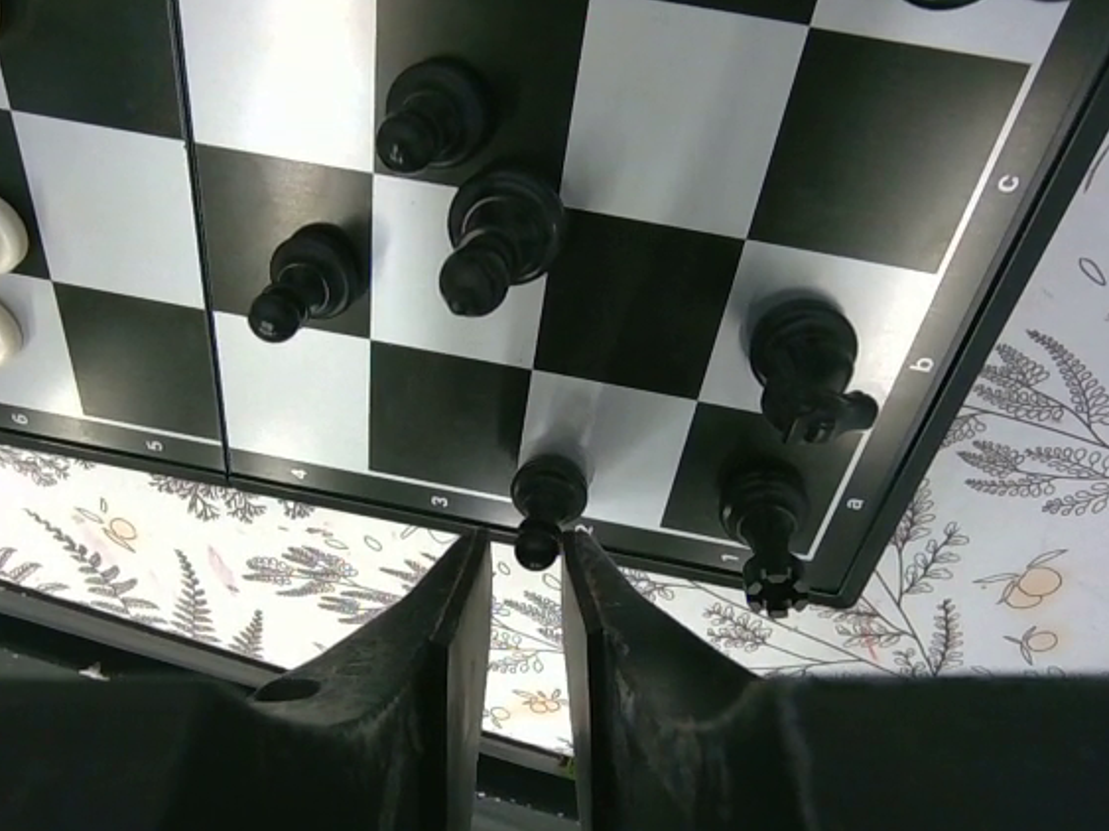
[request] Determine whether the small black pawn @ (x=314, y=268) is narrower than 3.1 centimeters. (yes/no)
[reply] Yes.
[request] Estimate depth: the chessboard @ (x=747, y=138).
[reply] Roughly 11.8 centimeters from the viewpoint.
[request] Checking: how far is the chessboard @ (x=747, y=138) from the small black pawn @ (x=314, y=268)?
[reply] Around 7.4 centimeters, point to point.
